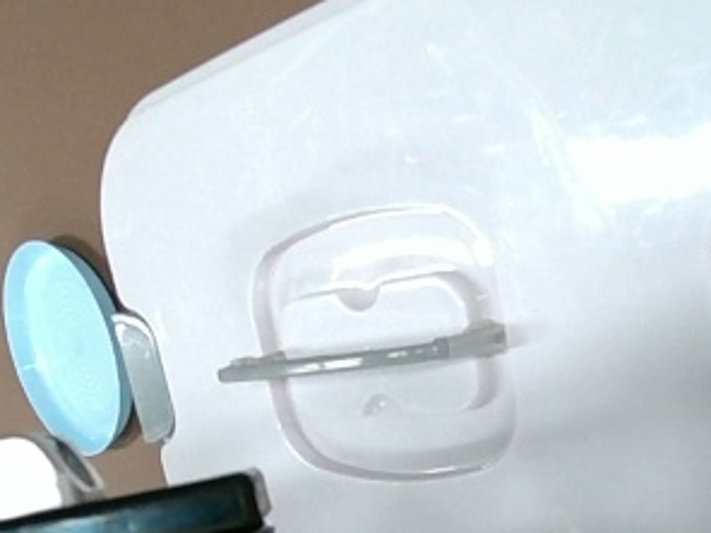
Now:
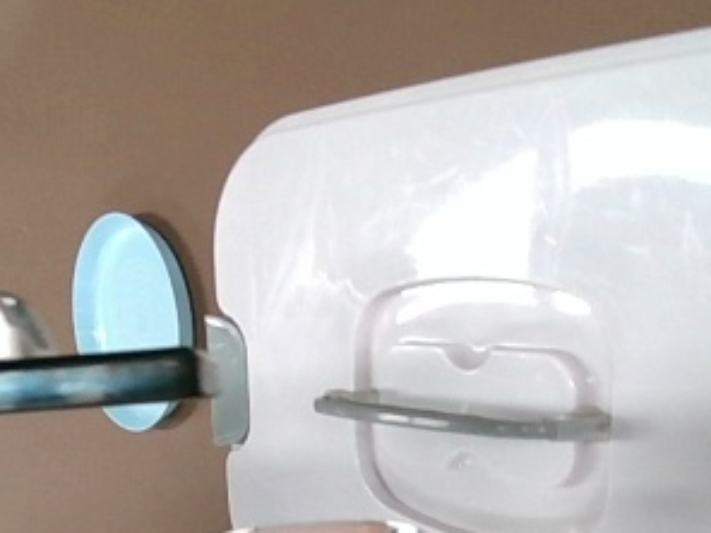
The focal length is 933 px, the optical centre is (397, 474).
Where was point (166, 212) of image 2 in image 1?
[79, 231]
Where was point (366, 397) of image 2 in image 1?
[272, 358]
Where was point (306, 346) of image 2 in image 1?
[209, 323]
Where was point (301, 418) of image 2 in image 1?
[219, 397]
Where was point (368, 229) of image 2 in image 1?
[241, 190]
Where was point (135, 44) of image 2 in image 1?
[16, 69]
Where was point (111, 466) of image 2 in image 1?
hidden
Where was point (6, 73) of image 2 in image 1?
out of view
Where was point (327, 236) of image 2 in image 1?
[205, 207]
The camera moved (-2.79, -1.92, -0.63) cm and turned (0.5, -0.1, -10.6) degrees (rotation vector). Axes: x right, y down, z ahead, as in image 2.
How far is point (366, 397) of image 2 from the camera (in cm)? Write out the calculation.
In image 1: (272, 358)
Lens distortion: small
Without the rotation = (272, 358) rotated by (-0.5, 0.1, 10.6) degrees = (296, 345)
Parallax in x = 296 - 366 = -70 px
Pixels from centre = 296 - 397 = -101 px
Depth = (focal length * move right - pixels from centre * move ahead) / parallax = (933 * (-2.79) - (-101) * (-0.63)) / (-70) = (-2603.07 - 63.63) / (-70) = -2666.7 / (-70) = 38.1 cm
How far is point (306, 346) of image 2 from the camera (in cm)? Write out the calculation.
In image 1: (209, 323)
Lens distortion: small
Without the rotation = (209, 323) rotated by (-0.5, 0.1, 10.6) degrees = (241, 300)
Parallax in x = 241 - 306 = -65 px
Pixels from centre = 241 - 397 = -156 px
Depth = (focal length * move right - pixels from centre * move ahead) / parallax = (933 * (-2.79) - (-156) * (-0.63)) / (-65) = (-2603.07 - 98.28) / (-65) = -2701.35 / (-65) = 41.6 cm
